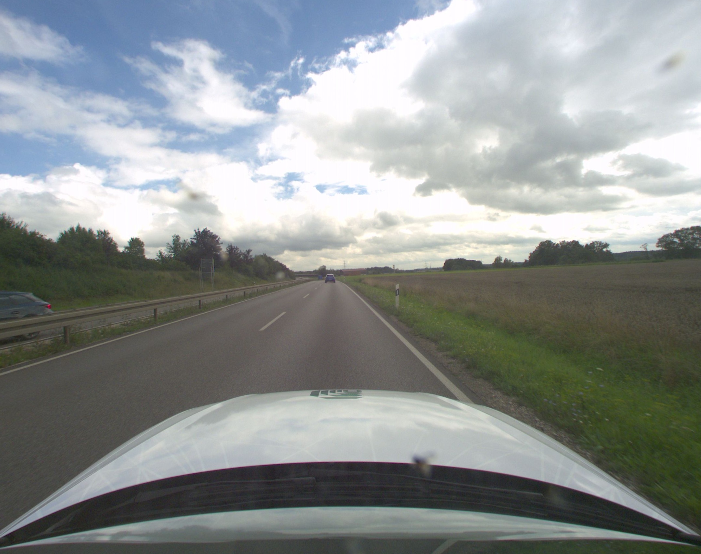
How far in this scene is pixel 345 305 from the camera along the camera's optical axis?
14977 mm

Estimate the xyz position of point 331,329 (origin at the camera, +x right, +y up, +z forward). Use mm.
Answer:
(-561, -1390, 8547)

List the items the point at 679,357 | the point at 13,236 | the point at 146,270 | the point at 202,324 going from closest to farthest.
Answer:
1. the point at 679,357
2. the point at 202,324
3. the point at 13,236
4. the point at 146,270

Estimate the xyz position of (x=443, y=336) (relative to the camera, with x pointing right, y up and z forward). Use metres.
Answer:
(1.99, -1.28, 7.04)

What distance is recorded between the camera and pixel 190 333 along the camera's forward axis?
8390mm

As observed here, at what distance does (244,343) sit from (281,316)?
425 centimetres

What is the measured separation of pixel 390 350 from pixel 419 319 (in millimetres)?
3428

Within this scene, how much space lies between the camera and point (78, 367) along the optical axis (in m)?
5.28

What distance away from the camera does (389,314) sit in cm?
1158

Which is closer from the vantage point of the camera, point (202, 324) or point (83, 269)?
point (202, 324)

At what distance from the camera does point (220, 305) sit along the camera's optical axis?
16.6 m

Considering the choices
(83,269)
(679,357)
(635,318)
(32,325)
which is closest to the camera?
(679,357)

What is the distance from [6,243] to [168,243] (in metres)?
35.2

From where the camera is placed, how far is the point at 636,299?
10.8 metres

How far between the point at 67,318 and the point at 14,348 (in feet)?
4.28

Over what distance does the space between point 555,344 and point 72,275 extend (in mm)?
40440

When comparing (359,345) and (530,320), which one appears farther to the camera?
(530,320)

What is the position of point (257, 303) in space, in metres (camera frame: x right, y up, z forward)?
(-5.16, -1.43, 17.15)

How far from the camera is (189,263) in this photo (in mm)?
52394

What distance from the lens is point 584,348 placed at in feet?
21.0

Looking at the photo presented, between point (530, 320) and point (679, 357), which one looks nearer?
point (679, 357)

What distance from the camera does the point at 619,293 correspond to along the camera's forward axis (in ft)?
43.3

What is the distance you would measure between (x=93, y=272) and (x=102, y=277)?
120cm
